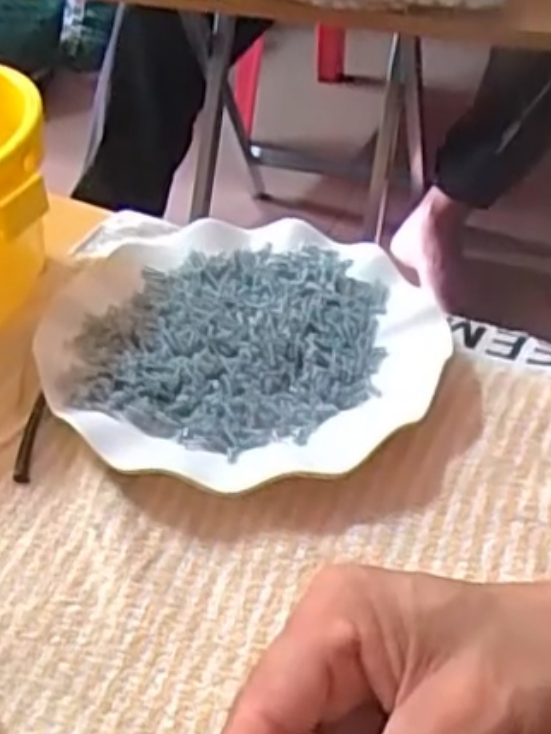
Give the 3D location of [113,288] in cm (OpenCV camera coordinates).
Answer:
(-8.1, -4.0, 49.4)

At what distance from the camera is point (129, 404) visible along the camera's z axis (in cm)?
43.5

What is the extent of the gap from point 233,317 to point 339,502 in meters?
0.118

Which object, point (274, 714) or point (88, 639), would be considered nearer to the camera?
point (274, 714)

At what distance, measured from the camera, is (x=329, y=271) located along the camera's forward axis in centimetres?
50.0

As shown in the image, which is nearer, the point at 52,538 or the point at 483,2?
the point at 52,538

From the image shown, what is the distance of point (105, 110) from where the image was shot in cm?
115.9

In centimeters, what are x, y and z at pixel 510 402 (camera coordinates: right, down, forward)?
(10.7, 1.6, 45.5)

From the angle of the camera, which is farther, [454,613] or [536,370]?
[536,370]

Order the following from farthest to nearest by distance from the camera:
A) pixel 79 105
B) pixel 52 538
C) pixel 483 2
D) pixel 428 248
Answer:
pixel 79 105, pixel 428 248, pixel 483 2, pixel 52 538

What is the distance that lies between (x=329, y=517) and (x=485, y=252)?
109.4 cm

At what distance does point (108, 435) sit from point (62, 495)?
3.3 cm

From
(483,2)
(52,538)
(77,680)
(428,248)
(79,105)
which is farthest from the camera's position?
(79,105)

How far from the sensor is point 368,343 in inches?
18.44

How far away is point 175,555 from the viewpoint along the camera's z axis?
15.60 inches

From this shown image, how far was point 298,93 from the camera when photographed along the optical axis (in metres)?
1.779

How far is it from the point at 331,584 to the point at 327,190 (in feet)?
4.182

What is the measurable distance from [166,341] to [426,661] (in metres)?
0.234

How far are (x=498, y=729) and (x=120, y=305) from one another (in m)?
0.289

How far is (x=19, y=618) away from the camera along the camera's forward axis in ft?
1.226

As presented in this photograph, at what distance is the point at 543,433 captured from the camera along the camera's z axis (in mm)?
441

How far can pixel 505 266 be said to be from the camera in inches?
56.91

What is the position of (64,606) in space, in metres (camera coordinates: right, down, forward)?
(-0.081, 0.092, 0.378)
